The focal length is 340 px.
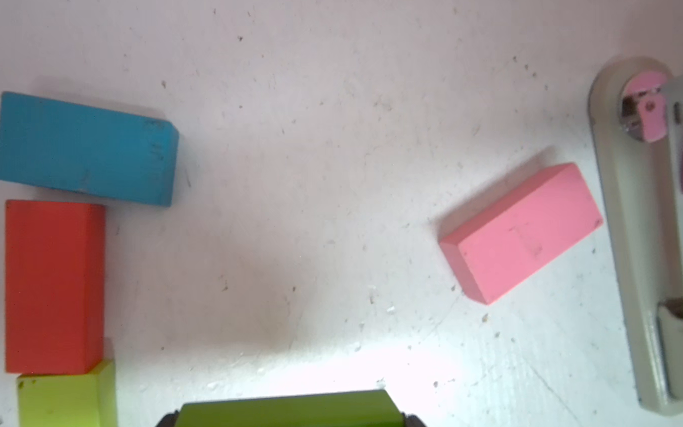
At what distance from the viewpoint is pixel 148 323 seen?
0.12 m

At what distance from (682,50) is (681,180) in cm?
5.9

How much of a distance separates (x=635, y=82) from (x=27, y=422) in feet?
0.90

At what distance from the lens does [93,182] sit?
0.358 ft

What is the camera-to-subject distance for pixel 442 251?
15.5 cm

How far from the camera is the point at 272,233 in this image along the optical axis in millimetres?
137

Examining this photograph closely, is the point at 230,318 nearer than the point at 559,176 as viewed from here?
Yes

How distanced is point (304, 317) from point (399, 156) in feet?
0.24

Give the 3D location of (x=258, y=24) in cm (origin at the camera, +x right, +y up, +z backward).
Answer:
(-3.4, 7.0, -13.7)

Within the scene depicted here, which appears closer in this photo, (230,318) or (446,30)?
(230,318)

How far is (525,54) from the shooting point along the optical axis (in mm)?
166

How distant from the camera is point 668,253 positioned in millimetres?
172

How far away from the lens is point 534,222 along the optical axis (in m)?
0.15

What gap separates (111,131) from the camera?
11.1 cm

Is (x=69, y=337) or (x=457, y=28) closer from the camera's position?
(x=69, y=337)

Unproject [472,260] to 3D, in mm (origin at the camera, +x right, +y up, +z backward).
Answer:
(50, -18, -143)

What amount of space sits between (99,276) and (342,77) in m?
0.12
